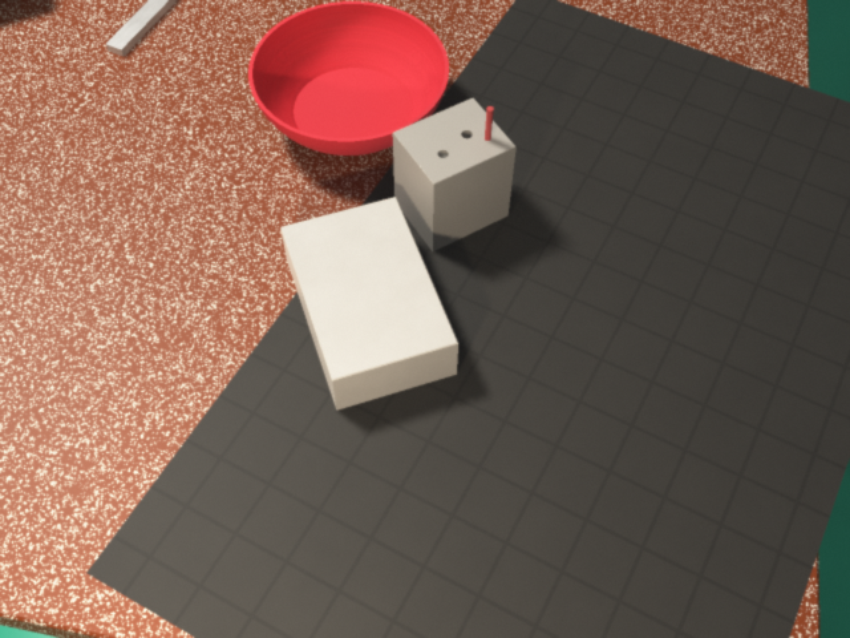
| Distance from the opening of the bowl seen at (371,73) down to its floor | 0.045 m |
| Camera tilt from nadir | 33° |
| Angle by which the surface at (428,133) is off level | 0° |
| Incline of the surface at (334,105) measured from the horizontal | 0° |
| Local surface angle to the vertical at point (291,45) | 30° |
